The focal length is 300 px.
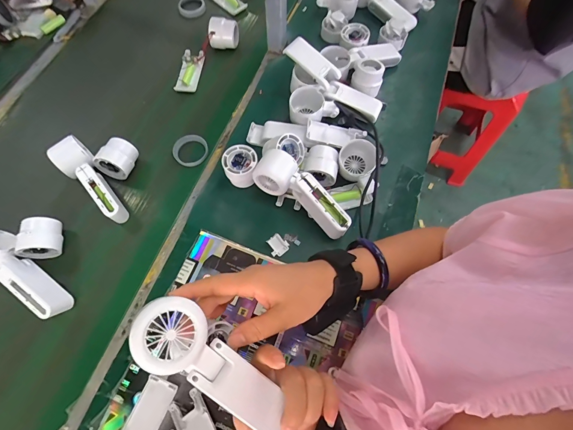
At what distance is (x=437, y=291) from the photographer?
0.267 meters

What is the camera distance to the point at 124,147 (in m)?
0.490

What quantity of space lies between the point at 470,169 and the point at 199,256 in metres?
1.191

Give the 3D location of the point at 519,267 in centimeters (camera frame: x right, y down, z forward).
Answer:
(18.2, 4.1, 23.5)

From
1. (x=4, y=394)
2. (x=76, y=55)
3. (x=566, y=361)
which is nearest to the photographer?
(x=566, y=361)

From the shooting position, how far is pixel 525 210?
243 mm

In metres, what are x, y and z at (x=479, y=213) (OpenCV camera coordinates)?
(0.182, -0.001, 0.283)

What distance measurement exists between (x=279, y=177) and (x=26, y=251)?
14.77 inches

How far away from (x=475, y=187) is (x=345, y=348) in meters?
1.123

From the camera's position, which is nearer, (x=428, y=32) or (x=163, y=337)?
(x=163, y=337)

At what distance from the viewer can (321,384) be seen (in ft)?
0.903

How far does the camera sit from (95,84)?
0.579 metres

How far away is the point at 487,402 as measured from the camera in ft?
0.647

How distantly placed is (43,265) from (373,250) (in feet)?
1.580

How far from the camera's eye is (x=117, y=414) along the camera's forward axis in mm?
372

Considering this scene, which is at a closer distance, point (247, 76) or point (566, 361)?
point (566, 361)

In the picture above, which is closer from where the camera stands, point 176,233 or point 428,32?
point 176,233

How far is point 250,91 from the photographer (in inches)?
22.68

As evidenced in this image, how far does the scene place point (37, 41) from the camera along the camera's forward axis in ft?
2.050

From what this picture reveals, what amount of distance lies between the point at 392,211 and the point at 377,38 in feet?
1.237

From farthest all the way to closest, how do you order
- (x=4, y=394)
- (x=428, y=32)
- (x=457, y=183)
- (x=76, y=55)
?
(x=457, y=183)
(x=428, y=32)
(x=76, y=55)
(x=4, y=394)

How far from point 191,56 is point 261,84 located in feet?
0.567

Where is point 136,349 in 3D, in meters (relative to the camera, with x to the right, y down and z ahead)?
(-0.111, 0.099, 0.222)
